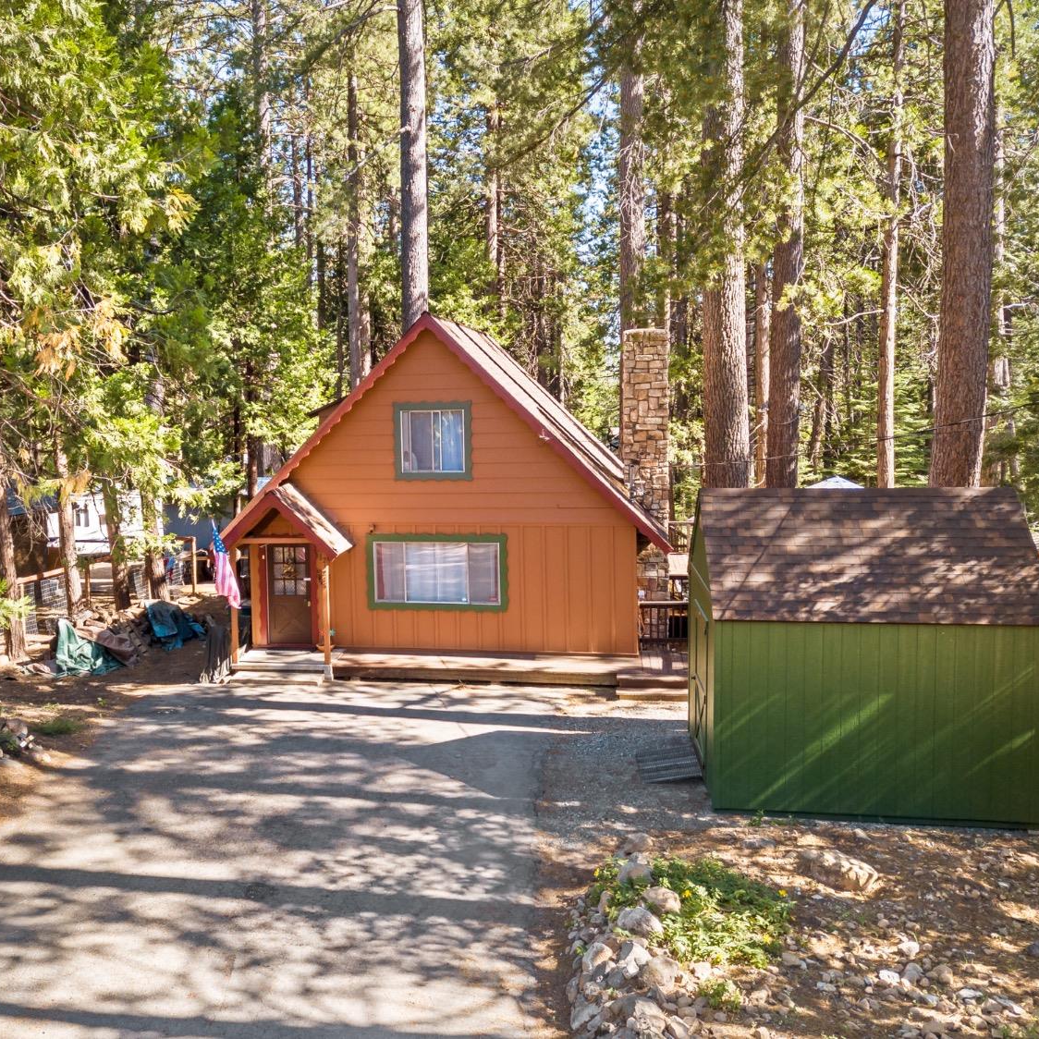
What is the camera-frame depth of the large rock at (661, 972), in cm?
675.4
